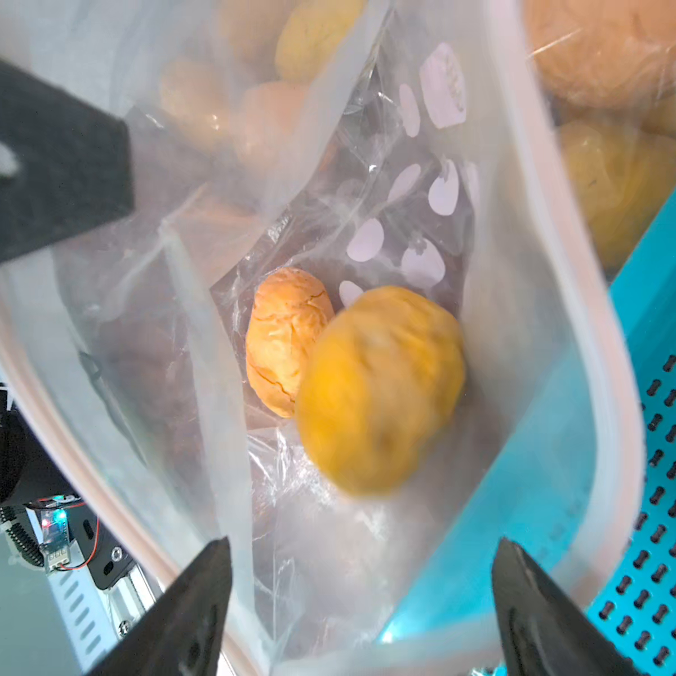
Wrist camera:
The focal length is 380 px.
> aligned with the potatoes within 20 mm? True or false?
false
